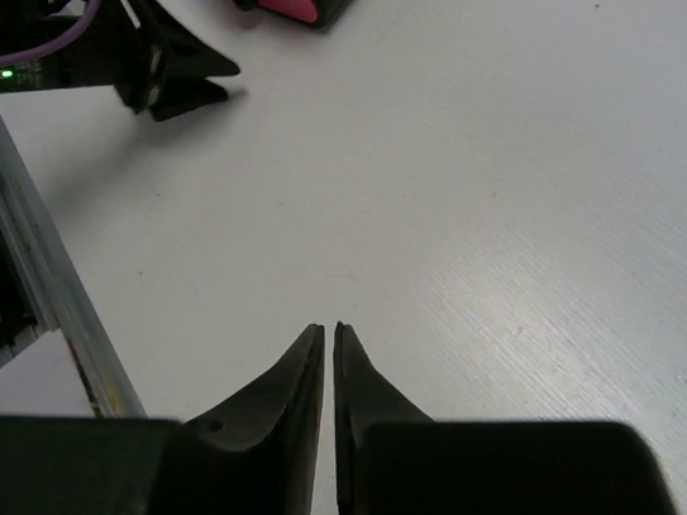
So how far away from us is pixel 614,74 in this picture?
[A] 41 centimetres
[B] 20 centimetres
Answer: [A] 41 centimetres
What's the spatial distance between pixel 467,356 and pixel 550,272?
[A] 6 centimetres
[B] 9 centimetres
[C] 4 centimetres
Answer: [B] 9 centimetres
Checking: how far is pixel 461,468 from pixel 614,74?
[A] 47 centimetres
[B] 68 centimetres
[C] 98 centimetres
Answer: [A] 47 centimetres
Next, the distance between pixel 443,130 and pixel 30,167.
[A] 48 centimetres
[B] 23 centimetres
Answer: [A] 48 centimetres
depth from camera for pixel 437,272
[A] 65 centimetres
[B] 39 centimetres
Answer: [B] 39 centimetres
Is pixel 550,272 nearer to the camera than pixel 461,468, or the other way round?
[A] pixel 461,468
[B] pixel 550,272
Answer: [A] pixel 461,468
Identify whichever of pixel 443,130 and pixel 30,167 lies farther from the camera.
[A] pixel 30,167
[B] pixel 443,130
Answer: [A] pixel 30,167
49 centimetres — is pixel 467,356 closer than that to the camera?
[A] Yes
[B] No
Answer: [A] Yes
